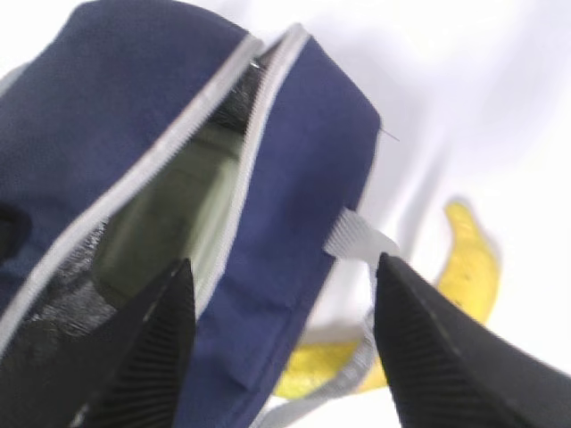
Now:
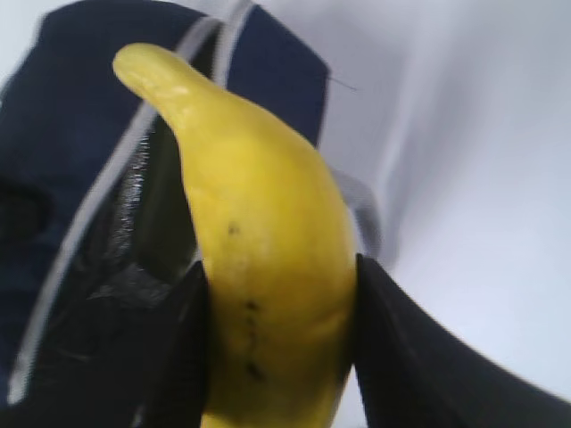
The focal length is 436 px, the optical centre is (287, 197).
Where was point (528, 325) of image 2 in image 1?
out of view
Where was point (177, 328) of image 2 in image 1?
on the gripper
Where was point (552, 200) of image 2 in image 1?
out of view
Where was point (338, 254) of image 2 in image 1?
moved
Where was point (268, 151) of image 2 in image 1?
moved
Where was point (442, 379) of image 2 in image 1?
on the gripper
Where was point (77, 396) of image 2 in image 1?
on the gripper
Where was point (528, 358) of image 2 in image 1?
out of view
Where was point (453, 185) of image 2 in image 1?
out of view
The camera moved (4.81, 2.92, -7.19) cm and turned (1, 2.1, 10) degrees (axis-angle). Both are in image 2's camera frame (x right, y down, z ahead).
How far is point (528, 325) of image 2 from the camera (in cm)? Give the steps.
Match in image 1: out of view, so can't triangulate
Estimated depth ≈ 29.7 cm
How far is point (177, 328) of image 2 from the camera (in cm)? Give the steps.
Match in image 1: it moves with the camera, so can't triangulate
Estimated depth ≈ 8.3 cm
